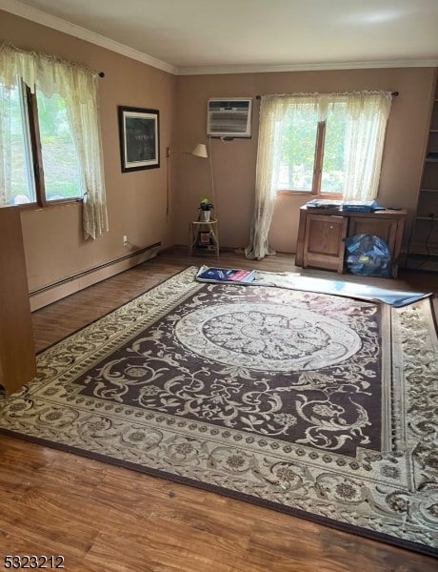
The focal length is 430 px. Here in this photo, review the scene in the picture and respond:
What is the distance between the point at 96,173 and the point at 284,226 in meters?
2.71

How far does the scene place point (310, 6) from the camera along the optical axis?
3.13 meters

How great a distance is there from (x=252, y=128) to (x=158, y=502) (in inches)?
196

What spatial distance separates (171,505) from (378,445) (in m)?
1.07

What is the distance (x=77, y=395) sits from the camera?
253cm

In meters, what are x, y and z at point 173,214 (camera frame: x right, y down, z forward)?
(-0.67, -1.05, 6.30)

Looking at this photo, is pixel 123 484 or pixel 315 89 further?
pixel 315 89

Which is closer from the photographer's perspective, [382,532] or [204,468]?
[382,532]

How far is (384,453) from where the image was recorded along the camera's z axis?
6.87 feet

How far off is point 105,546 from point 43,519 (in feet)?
0.98

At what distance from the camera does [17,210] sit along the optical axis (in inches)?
94.7

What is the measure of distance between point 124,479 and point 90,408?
23.7 inches

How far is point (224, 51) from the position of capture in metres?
4.68

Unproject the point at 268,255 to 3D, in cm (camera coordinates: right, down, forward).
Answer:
(69, -43, 593)

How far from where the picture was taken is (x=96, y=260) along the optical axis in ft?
15.2

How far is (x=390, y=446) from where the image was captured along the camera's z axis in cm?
214

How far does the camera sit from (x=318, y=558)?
156cm

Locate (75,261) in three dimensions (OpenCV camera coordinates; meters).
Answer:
(-1.45, -0.24, 4.31)

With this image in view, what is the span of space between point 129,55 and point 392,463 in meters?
4.67

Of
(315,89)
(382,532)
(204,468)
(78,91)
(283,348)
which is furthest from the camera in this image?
(315,89)

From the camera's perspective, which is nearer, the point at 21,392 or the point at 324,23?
the point at 21,392

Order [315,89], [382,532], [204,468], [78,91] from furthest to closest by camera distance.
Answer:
[315,89]
[78,91]
[204,468]
[382,532]

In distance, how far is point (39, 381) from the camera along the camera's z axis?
105 inches
